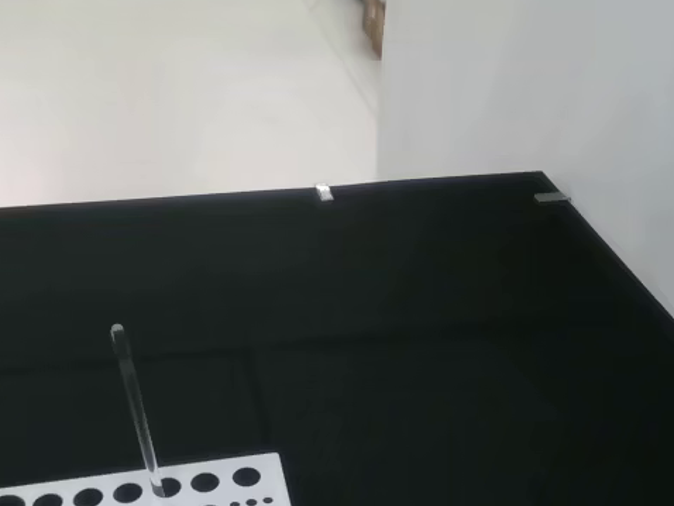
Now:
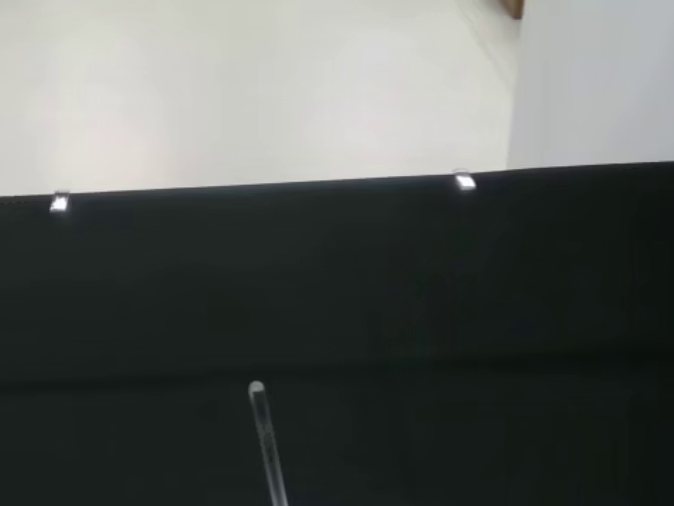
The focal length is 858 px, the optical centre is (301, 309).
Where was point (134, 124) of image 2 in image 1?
[20, 163]
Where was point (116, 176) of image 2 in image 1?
hidden
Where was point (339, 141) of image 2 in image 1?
[223, 176]
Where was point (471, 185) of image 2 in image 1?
[329, 196]
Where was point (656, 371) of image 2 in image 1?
[482, 342]
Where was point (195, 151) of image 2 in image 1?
[82, 187]
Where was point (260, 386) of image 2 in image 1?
[118, 326]
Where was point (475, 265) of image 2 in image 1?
[332, 262]
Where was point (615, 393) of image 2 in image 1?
[448, 361]
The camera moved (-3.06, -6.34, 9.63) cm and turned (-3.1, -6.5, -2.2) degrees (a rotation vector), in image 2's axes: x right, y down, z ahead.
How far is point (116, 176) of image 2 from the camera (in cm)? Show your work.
Match in image 1: hidden, so can't triangulate
Depth by eye ≈ 242.6 cm
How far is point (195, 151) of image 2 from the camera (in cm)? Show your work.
Match in image 1: (82, 187)
Lens distortion: small
With the camera's turn undone = (82, 187) rotated by (3.1, 6.5, 2.2) degrees = (187, 136)
Disparity in y = 136 - 151 = -15 px
Pixels from centre = 136 - 309 = -173 px
Depth = (focal length × move down - pixels from centre × move ahead) / disparity = (858 × (-6.34) - (-173) × 9.63) / (-15) = (-5439.72 - (-1665.99)) / (-15) = -3773.73 / (-15) = 251.6 cm
